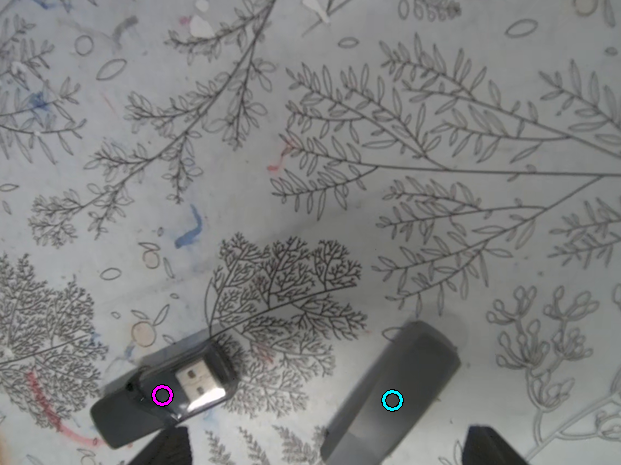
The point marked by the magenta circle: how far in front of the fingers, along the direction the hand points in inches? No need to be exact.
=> Something like 1 inch.
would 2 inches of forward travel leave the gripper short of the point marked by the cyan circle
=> No.
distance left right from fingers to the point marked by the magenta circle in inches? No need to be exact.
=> Probably 2 inches to the left.
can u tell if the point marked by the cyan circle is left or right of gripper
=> Confirmed: right.
